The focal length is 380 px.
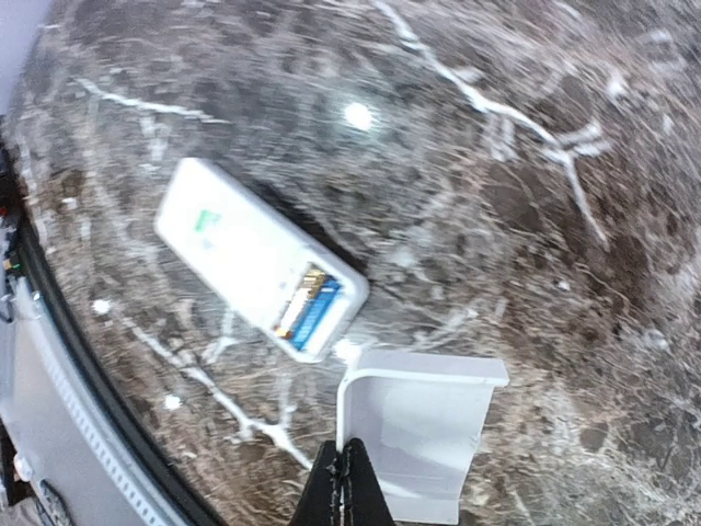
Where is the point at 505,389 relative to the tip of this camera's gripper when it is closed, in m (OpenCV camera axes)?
(0.078, 0.008, 0.066)

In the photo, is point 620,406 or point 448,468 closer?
point 448,468

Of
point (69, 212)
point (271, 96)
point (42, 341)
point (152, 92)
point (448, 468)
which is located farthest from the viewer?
point (42, 341)

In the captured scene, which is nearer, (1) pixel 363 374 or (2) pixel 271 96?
(1) pixel 363 374

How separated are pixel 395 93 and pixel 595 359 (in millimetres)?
161

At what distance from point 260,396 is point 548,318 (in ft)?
0.547

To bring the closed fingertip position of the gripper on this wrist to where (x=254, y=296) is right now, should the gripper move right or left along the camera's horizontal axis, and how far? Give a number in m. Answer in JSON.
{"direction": "left", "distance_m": 0.046}

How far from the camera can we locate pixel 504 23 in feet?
0.490

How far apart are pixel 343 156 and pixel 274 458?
18.7 centimetres

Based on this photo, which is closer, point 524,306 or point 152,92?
point 524,306

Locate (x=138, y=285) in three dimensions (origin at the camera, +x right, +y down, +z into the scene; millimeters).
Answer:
(-154, 16, 259)

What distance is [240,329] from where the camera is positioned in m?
0.220

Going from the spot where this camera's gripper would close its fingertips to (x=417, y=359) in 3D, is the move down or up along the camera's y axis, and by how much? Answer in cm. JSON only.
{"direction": "up", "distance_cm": 3.1}

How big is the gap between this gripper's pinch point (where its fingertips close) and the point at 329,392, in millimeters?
106

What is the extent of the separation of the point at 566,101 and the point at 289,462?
9.92 inches

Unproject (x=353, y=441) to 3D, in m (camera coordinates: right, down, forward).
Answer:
(0.003, 0.045, 0.088)

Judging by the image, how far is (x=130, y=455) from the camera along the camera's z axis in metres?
0.285

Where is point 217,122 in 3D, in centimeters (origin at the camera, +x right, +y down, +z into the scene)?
(-7.9, -9.1, 22.1)

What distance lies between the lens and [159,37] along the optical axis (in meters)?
0.248

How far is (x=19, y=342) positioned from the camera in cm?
39.6

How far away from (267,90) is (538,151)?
0.504 feet

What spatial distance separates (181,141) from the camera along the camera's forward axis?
0.771ft

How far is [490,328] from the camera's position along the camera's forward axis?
0.162 m

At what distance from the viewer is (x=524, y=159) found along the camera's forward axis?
0.152 m

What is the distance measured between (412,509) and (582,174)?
0.498 feet

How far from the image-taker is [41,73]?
1.185 feet

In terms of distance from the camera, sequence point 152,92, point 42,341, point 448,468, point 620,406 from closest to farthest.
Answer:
point 448,468
point 620,406
point 152,92
point 42,341
